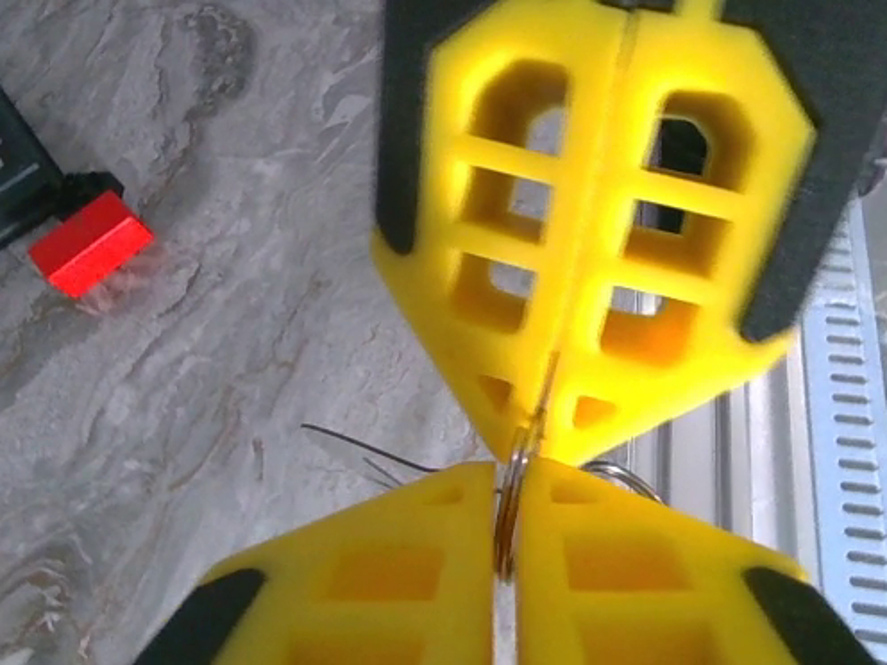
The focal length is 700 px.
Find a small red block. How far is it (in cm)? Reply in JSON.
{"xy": [102, 235], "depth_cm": 42.0}
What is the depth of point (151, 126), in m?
0.496
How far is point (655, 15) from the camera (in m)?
0.067
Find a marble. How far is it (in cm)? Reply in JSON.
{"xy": [186, 47], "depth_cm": 53.1}
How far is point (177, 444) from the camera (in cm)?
38.3
